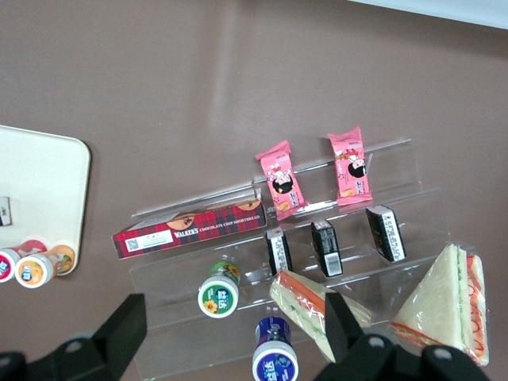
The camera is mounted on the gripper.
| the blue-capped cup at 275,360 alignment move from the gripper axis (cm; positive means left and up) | (-3, -17) |
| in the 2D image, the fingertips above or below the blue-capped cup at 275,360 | above |
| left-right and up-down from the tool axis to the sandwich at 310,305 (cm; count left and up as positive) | (-7, -12) |
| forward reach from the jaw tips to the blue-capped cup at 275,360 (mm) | 184 |
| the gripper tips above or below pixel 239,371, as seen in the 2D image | above |
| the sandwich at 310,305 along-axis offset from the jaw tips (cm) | 21 |
